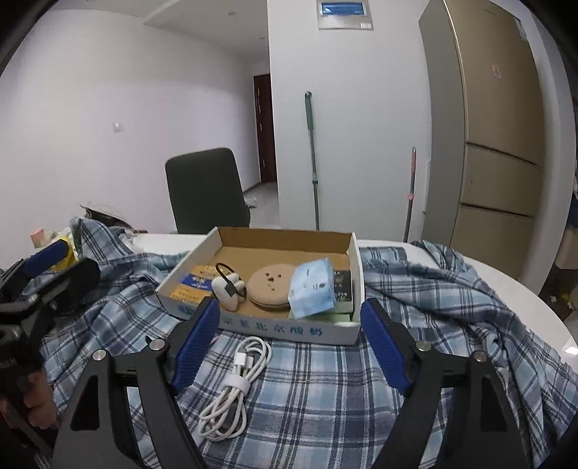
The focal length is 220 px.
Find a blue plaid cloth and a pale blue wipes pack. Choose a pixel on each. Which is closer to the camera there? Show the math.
Blue plaid cloth: at (324, 406), depth ≈ 15.1 cm
Pale blue wipes pack: at (311, 293), depth ≈ 19.9 cm
Compare the depths: 15.1 < 19.9
Closer: blue plaid cloth
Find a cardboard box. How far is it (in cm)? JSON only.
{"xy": [247, 249], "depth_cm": 39.0}
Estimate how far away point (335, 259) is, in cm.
35.1
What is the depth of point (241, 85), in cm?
305.8
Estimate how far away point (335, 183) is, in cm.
130.2
